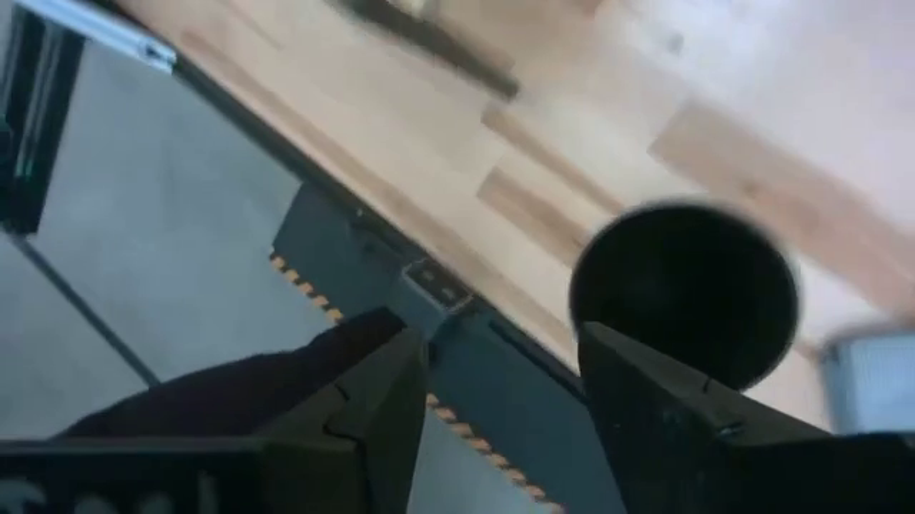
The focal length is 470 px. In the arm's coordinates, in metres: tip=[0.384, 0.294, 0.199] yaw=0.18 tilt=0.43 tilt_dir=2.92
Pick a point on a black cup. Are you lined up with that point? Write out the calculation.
Black cup: pixel (684, 291)
Spot straight below the gripper: (600, 229)
Gap right in the picture ≈ 0.043 m
Gap up in the picture ≈ -0.006 m
Picture right, in the arm's axes = (cos(yaw), sin(yaw)) = (cos(0.18), sin(0.18)) = (0.984, 0.179)
Picture up, in the arm's axes = (-sin(yaw), cos(yaw)) = (-0.179, 0.984)
Move = gap right * picture right + gap up * picture up = 0.043 * (0.984, 0.179) + (-0.006) * (-0.179, 0.984) = (0.043, 0.002) m
Goal = tip + move = (0.384, 0.294) + (0.043, 0.002) = (0.427, 0.296) m
Length of the move = sqrt(0.043^2 + 0.002^2) = 0.043 m
Lined up (within 0.02 m)? 0.043 >= 0.02, so no
